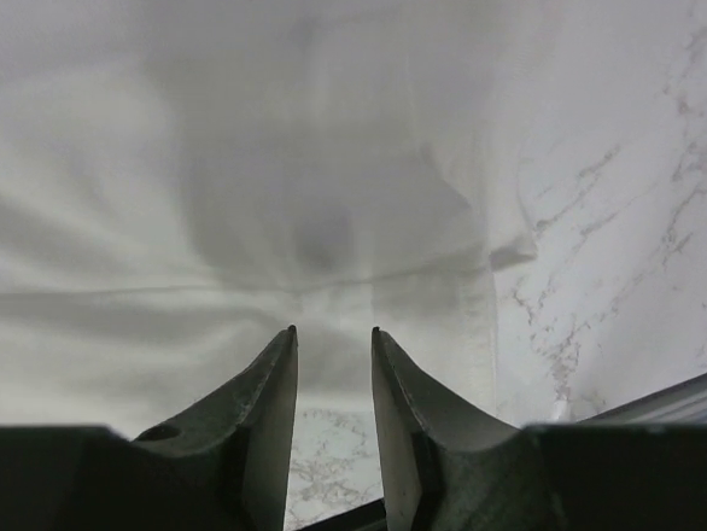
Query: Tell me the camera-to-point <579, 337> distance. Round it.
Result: 0.26 m.
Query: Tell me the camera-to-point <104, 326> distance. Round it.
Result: 0.15 m.
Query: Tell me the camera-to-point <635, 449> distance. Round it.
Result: 0.03 m.
